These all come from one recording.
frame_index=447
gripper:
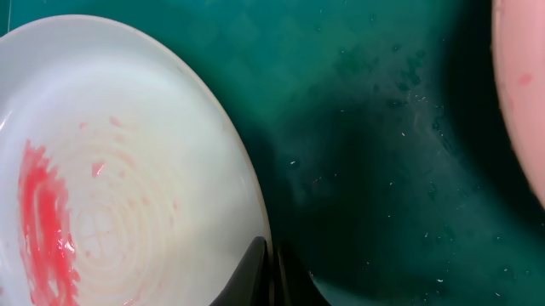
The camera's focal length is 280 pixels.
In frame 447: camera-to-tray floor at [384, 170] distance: 93 mm.
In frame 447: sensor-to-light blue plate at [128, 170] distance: 120 mm.
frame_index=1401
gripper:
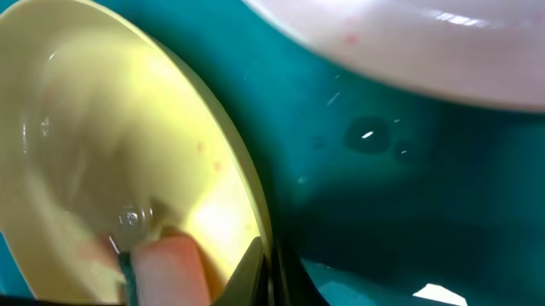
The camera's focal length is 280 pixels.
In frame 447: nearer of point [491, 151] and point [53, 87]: Point [491, 151].
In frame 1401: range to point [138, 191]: 137 mm.
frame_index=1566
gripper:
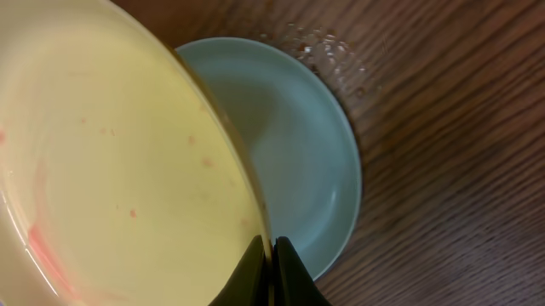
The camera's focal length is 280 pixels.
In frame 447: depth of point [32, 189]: 140 mm.
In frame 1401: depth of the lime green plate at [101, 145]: 143 mm.
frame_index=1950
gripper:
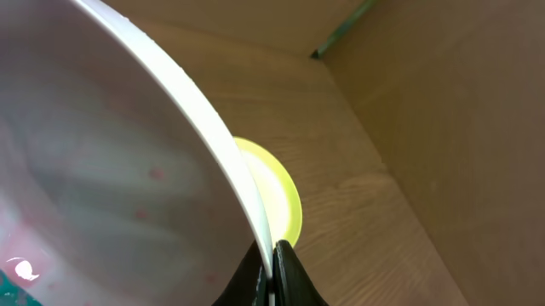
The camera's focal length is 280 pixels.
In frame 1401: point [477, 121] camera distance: 69 mm.
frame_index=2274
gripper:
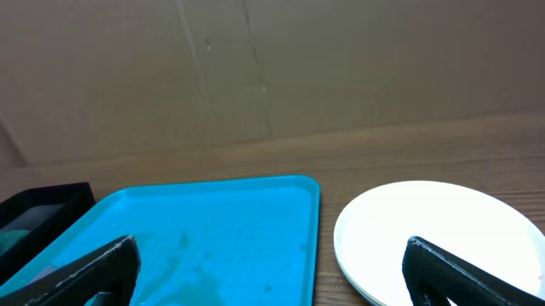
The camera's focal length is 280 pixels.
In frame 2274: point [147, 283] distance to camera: 332 mm.
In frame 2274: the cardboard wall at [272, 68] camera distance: 587 mm.
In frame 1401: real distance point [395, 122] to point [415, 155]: 11 mm.
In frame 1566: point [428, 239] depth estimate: 177 mm.
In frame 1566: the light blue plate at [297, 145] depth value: 191 mm.
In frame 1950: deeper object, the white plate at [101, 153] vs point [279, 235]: Point [279, 235].
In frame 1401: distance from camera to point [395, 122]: 77 mm.
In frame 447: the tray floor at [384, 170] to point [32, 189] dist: 168 mm.
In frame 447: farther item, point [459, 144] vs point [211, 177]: Point [211, 177].
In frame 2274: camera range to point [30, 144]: 837 mm.
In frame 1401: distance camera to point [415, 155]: 77 mm.
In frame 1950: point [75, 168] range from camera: 123 mm.
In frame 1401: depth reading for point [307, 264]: 99 mm.
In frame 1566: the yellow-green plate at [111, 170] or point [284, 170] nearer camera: The yellow-green plate at [111, 170].
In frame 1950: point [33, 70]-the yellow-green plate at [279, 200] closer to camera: Point [33, 70].
